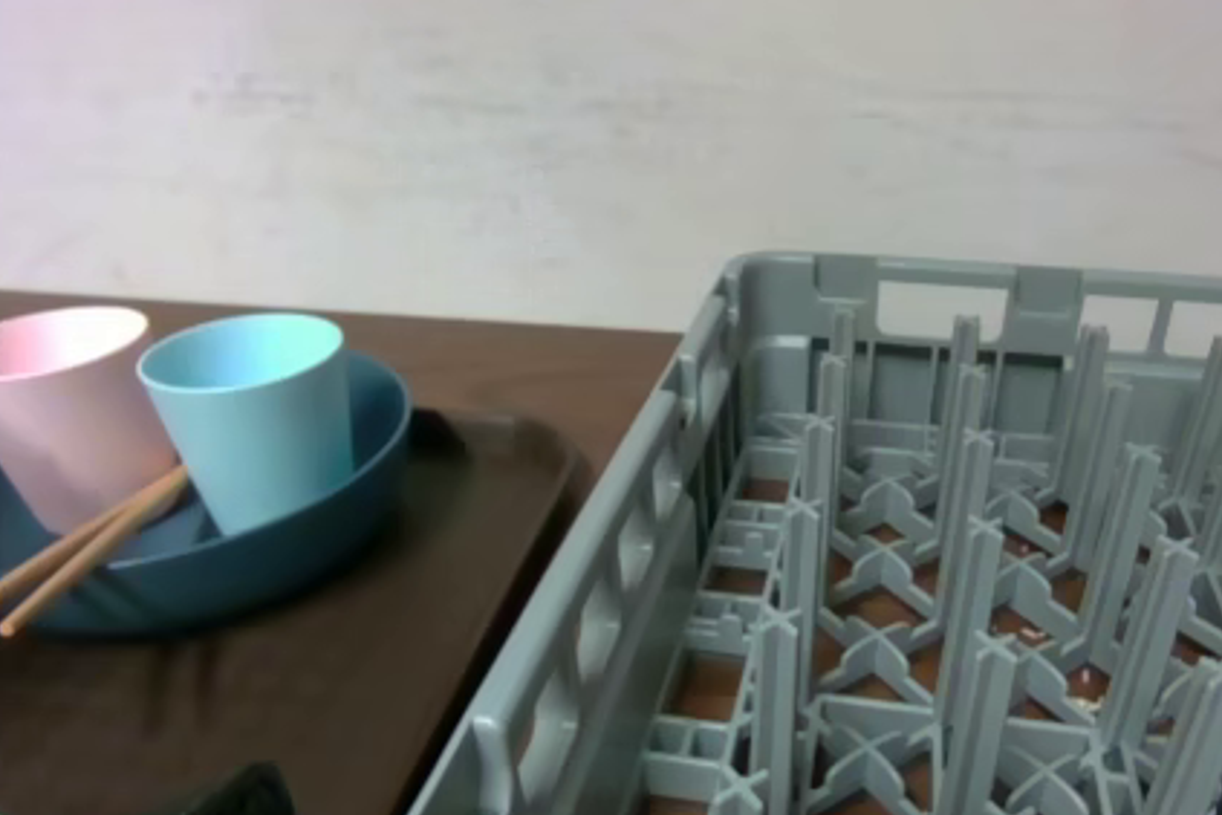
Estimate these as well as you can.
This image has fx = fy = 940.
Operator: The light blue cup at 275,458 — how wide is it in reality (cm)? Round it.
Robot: About 7 cm across.
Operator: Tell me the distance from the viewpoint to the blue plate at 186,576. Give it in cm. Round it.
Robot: The camera is 34 cm from the blue plate at 186,576.
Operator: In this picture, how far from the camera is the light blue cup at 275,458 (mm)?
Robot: I'd estimate 364 mm.
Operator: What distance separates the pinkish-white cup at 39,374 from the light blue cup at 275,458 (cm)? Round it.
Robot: Roughly 9 cm.
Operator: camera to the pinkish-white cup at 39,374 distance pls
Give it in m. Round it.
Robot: Depth: 0.35 m.
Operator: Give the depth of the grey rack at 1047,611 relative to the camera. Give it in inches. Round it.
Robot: 14 in or so.
